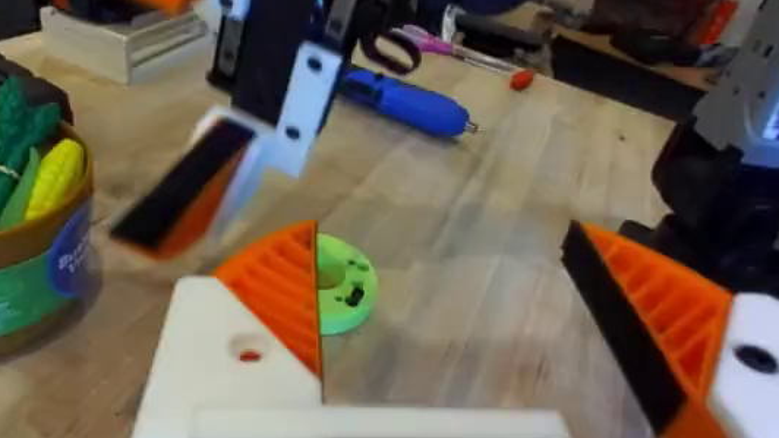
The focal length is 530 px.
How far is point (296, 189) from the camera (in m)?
0.494
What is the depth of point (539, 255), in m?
0.484
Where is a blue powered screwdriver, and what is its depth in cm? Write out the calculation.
Location: (418, 106)
Endpoints: (404, 121), (415, 87)
Apparent size = sqrt((415 - 404)**2 + (121 - 87)**2) = 36 px
Real size ~ 4.2 cm
Depth = focal length * real size / apparent size = 530 * 4.2 / 36 = 61.8 cm
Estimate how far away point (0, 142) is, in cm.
29.7
